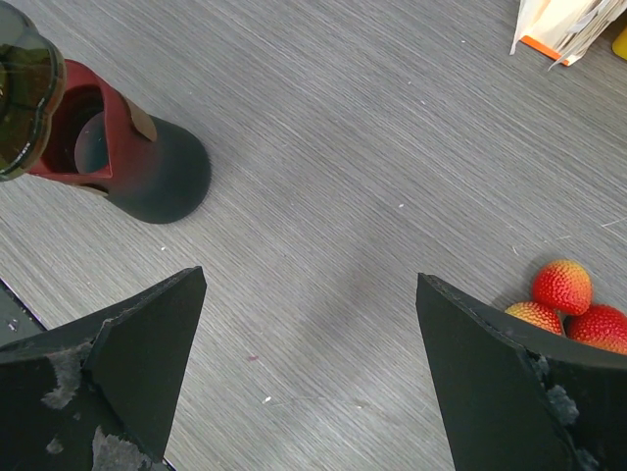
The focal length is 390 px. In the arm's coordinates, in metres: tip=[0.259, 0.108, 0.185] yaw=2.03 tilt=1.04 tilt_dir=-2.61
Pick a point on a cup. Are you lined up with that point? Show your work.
Cup: pixel (148, 172)
Spot straight below the gripper: (338, 290)
Offset right in the picture ≈ -0.126 m
Offset up in the picture ≈ 0.079 m
Picture right, in the arm's axes = (cos(yaw), sin(yaw)) = (cos(2.03), sin(2.03)) = (-0.443, 0.896)
Picture up, in the arm's axes = (-sin(yaw), cos(yaw)) = (-0.896, -0.443)
Move = offset right × picture right + offset up × picture up = -0.126 × (-0.443, 0.896) + 0.079 × (-0.896, -0.443) = (-0.015, -0.148) m
Target = tip + move = (0.259, 0.108) + (-0.015, -0.148) = (0.244, -0.040) m
Distance to move = √((-0.015)² + (-0.148)²) = 0.149 m
Lined up (within 0.02 m)? 0.149 ≥ 0.02, so no
